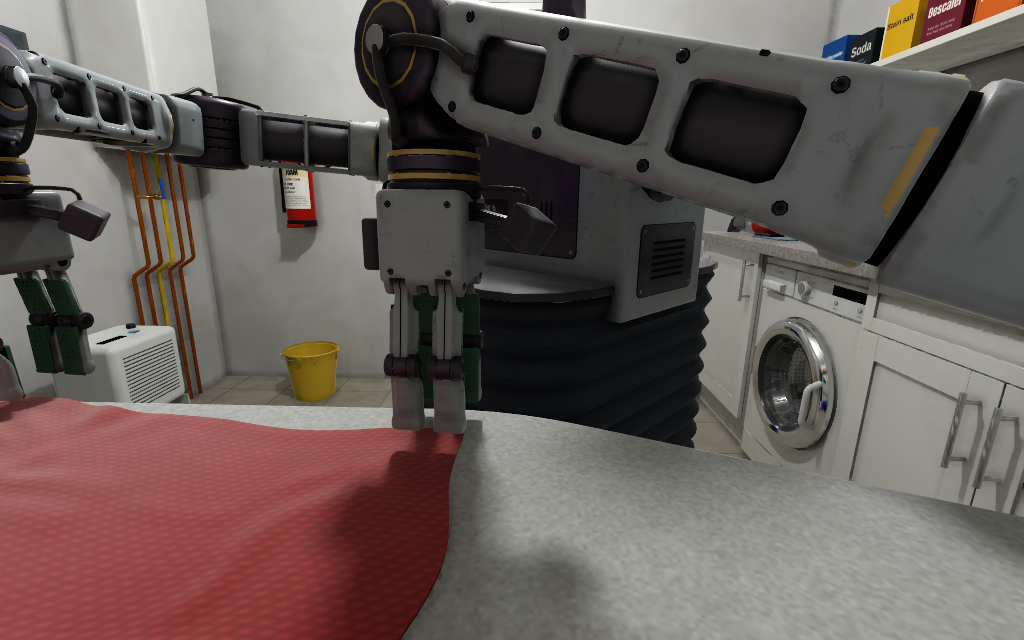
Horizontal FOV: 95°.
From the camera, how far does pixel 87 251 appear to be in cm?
193.3

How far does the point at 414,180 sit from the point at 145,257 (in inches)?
94.93

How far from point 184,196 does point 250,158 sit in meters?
2.051

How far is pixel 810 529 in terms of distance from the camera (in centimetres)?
26.3

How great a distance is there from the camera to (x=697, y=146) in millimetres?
207

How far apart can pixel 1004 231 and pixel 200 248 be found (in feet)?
10.239

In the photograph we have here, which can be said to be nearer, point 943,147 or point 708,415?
point 943,147

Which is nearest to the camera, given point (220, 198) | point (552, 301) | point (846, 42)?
point (552, 301)

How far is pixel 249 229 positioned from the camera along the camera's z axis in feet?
8.676

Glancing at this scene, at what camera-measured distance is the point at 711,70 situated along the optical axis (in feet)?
0.625

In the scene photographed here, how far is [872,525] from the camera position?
0.874 ft

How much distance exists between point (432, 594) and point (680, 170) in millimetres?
220

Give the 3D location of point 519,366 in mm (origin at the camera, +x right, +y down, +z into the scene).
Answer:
(8, 49, 500)

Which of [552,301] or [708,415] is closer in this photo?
[552,301]

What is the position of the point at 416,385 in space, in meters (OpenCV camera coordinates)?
(-0.065, 0.045, 0.323)

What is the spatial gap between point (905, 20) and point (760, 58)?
219.2cm

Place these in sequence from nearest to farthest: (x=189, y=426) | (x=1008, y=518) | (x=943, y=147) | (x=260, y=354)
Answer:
(x=943, y=147) → (x=1008, y=518) → (x=189, y=426) → (x=260, y=354)

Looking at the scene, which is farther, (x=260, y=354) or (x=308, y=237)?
(x=260, y=354)

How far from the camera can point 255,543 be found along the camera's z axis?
24.4 centimetres

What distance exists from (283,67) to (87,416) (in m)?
2.613

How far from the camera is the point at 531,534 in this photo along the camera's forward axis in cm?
25.6

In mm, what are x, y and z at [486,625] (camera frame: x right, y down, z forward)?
(-11, 130, 201)

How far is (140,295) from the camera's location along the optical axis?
220.6 cm
